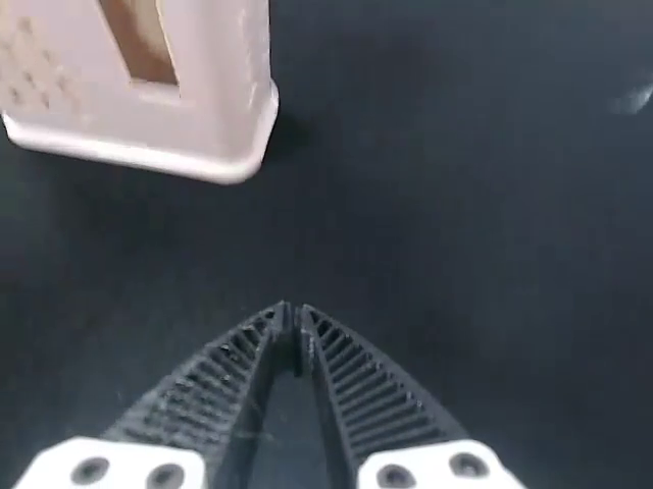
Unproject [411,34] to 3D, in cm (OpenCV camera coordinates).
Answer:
(5.7, -12.6, 28.8)

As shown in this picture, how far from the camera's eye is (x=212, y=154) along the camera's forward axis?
0.787 ft

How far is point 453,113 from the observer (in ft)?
0.858

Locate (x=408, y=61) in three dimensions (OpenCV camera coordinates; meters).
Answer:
(0.053, -0.106, 0.278)

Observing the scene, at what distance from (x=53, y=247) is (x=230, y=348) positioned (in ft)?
0.520

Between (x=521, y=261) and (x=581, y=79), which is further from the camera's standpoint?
(x=581, y=79)

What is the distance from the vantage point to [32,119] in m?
0.233

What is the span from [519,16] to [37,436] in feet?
1.138

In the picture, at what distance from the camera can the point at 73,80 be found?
0.203 m

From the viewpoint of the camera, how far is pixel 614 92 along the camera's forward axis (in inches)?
10.67

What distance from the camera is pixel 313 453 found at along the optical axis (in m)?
0.188

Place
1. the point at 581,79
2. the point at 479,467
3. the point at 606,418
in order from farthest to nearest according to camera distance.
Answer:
1. the point at 581,79
2. the point at 606,418
3. the point at 479,467

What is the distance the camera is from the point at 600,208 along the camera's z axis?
0.776ft

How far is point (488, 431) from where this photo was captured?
0.630 feet

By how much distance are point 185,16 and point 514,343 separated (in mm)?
188

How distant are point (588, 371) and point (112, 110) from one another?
24.5 centimetres

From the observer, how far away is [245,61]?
20.3 centimetres

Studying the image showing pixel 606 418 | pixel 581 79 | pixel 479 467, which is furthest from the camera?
pixel 581 79

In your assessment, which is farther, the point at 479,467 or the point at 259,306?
the point at 259,306

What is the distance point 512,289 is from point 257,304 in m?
0.119

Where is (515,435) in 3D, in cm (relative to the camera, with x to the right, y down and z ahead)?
(8.0, 8.2, 19.2)

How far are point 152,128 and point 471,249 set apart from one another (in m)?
0.166

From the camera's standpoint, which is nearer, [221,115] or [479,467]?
[479,467]
